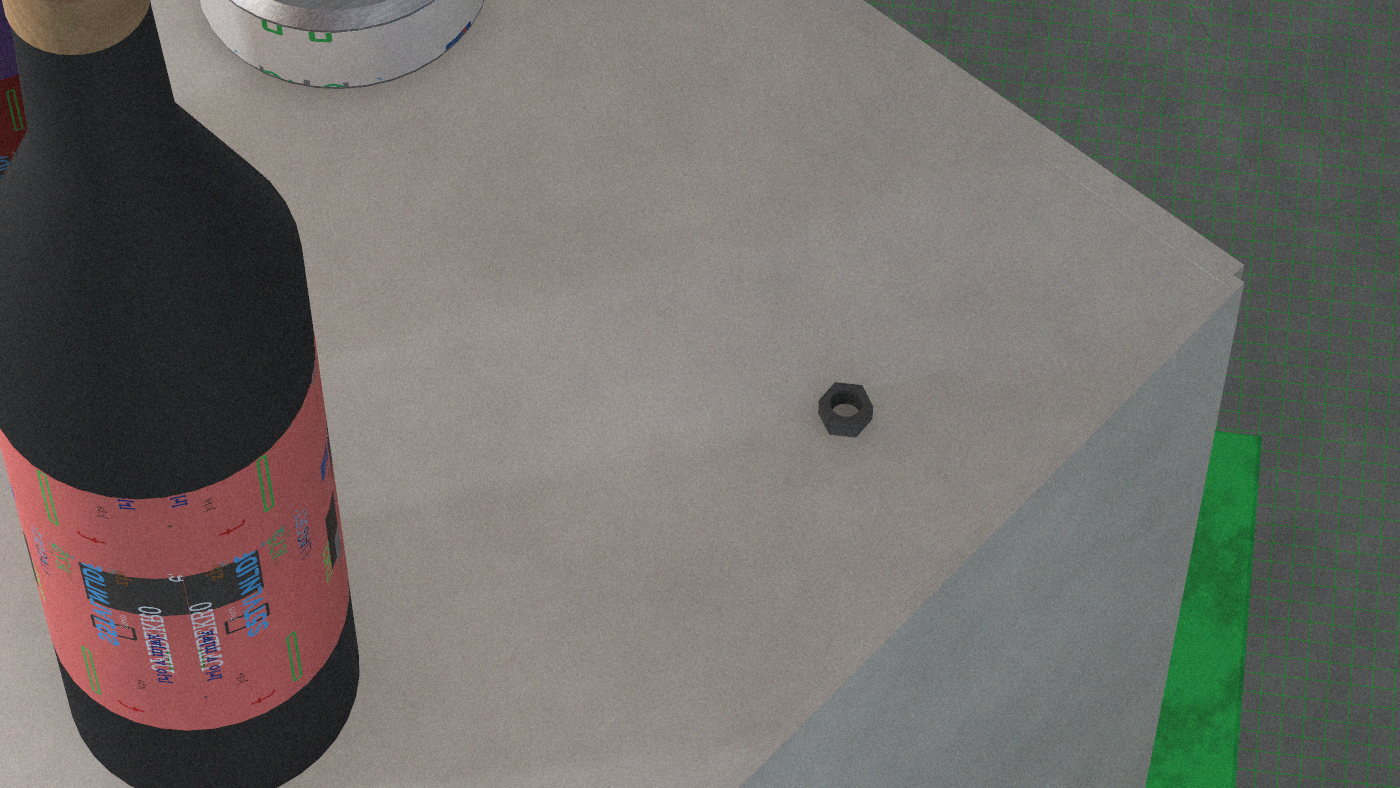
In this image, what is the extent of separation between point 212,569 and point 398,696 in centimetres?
12.4

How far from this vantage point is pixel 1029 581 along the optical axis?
116.0 centimetres

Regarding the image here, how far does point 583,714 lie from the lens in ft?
3.540

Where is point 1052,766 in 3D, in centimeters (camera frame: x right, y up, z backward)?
(11.0, -11.6, -129.7)

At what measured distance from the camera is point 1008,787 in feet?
4.169

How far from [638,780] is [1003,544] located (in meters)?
0.125

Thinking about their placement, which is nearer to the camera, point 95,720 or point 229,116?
point 95,720

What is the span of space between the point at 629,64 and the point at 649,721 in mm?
213

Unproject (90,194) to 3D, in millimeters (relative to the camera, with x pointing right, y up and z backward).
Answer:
(-128, 42, -877)

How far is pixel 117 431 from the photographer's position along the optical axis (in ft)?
3.001

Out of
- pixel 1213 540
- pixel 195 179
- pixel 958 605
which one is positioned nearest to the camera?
pixel 195 179

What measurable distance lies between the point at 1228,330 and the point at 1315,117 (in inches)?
65.53

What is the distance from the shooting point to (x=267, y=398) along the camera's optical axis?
36.64 inches

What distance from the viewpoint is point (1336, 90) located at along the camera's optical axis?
2815 mm

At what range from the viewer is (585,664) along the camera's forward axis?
1.087 meters

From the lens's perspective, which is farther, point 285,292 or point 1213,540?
point 1213,540

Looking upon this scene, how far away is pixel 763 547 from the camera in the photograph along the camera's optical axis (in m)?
1.106
